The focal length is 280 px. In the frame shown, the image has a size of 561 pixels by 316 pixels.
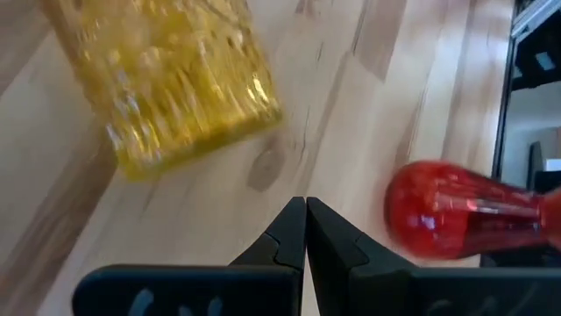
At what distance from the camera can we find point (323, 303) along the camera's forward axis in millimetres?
80

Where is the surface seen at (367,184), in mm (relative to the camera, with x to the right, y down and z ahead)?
(60, 17, 198)

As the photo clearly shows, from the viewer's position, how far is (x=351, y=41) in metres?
0.200

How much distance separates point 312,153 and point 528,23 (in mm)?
386

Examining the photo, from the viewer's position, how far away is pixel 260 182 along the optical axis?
0.154m

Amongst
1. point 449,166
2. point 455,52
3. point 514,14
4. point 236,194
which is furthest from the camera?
point 514,14

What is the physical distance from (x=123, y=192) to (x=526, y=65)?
2.138 feet

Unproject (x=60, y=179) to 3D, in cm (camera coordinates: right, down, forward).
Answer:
(-8.5, 0.7, 10.8)

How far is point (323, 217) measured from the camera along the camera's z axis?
0.085 metres

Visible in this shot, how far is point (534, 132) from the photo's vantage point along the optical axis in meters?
2.797

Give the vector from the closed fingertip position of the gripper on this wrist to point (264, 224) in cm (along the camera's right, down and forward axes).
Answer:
(-2.0, 1.5, 4.4)

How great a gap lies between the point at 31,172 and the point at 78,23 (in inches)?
2.40

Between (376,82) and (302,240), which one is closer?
(302,240)

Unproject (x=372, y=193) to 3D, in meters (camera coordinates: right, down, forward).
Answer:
(0.064, 0.023, 0.200)

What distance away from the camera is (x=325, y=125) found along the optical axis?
18.2 cm

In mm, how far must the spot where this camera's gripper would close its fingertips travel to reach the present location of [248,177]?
51

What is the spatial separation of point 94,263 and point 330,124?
14.3cm

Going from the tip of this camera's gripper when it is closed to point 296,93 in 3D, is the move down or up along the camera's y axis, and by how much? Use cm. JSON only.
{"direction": "up", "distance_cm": 6.0}

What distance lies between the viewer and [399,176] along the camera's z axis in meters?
0.197

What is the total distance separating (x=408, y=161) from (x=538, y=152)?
3.513 meters

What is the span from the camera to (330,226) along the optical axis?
0.261 feet

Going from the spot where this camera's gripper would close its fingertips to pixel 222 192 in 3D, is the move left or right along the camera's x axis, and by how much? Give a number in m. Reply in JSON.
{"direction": "left", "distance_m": 0.040}

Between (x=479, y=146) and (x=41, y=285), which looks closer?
(x=41, y=285)

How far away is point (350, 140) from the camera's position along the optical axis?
19.2 centimetres

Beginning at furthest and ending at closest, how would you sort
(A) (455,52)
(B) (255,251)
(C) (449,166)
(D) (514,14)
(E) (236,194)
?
1. (D) (514,14)
2. (A) (455,52)
3. (C) (449,166)
4. (E) (236,194)
5. (B) (255,251)

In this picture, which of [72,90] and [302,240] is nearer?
[302,240]
